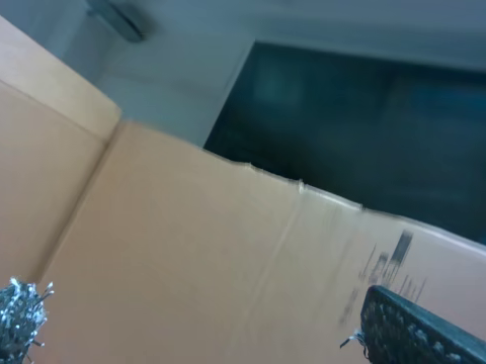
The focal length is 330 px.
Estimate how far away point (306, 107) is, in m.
2.78
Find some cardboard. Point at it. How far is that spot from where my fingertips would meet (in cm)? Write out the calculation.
Where the fingertips would meet: at (202, 300), depth ≈ 9.5 cm
Cardboard: at (219, 262), depth ≈ 84.0 cm
Forward = object depth - fingertip depth = 84.0 - 9.5 = 74.5 cm
Right of the fingertips ≈ 4.0 cm
Down from the fingertips ≈ 17.5 cm
Distance = √(forward² + right² + down²) = √(74.5² + 4.0² + 17.5²) = 76.6 cm
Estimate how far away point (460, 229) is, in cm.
206.2
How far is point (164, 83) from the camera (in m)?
3.59
